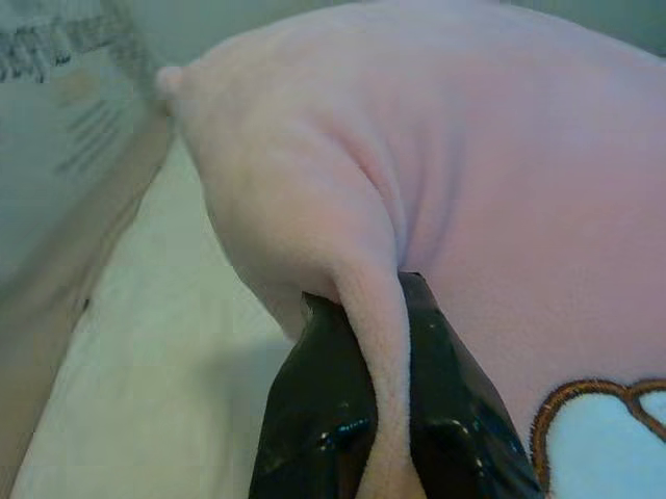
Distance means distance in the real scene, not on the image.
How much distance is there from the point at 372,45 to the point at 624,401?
12.0 cm

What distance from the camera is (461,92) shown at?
129 millimetres

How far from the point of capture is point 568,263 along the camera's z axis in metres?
0.108

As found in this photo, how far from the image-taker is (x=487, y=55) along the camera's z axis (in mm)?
141

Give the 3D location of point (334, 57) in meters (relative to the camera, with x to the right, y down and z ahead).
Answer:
(-0.001, -0.059, 0.131)

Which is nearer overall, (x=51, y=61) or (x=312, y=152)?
(x=312, y=152)

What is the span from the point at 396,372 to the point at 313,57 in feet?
0.351

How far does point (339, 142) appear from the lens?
10.3 centimetres

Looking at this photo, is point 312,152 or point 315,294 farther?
point 312,152

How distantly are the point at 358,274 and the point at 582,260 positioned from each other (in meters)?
0.071

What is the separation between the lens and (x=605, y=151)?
0.405 feet

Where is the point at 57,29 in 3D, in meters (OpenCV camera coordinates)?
(-0.465, -0.366, 0.709)

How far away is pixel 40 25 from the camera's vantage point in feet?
2.136

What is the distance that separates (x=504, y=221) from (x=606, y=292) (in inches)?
1.16

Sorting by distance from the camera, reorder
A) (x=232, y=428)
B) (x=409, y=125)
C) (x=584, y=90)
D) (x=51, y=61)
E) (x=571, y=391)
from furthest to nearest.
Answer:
(x=51, y=61)
(x=232, y=428)
(x=584, y=90)
(x=409, y=125)
(x=571, y=391)

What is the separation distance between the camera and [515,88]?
0.135 m

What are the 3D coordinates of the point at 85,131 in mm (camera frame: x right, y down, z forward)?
(-419, -196, 708)

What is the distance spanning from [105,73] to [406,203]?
97.7 centimetres

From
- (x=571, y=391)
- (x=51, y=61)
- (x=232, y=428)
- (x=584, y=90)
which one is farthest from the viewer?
(x=51, y=61)

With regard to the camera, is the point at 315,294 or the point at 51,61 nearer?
the point at 315,294

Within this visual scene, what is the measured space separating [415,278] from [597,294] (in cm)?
5.6

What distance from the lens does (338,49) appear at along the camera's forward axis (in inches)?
5.30

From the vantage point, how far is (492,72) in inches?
5.37
